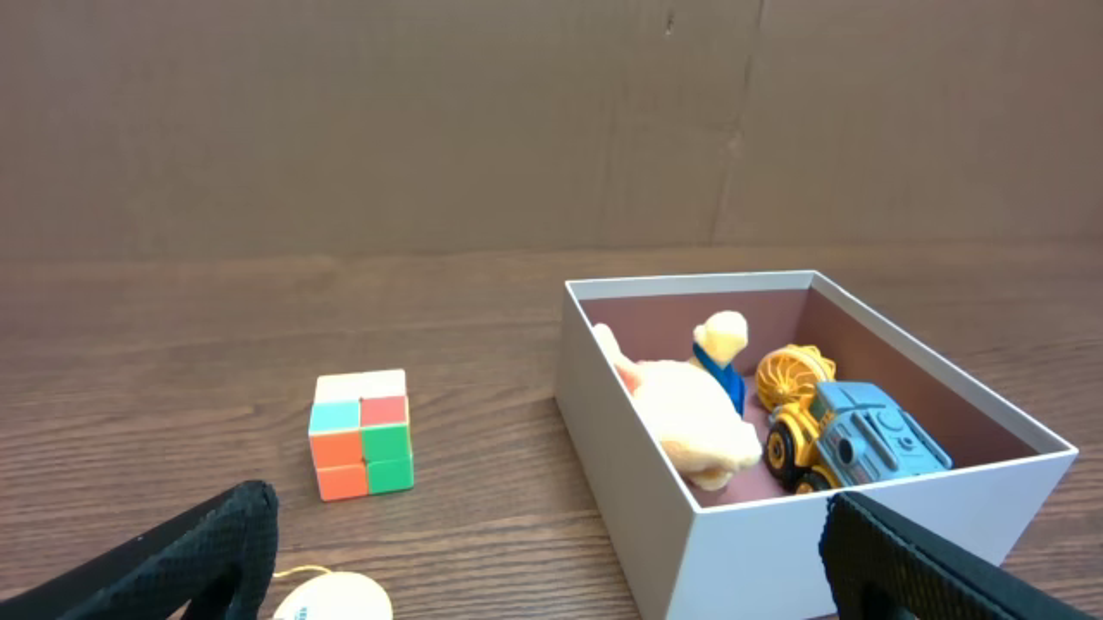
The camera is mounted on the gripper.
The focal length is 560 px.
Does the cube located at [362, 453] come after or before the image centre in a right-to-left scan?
after
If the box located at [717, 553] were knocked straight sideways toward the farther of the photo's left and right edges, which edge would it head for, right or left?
left
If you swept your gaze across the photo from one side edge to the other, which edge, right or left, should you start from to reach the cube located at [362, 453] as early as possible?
left
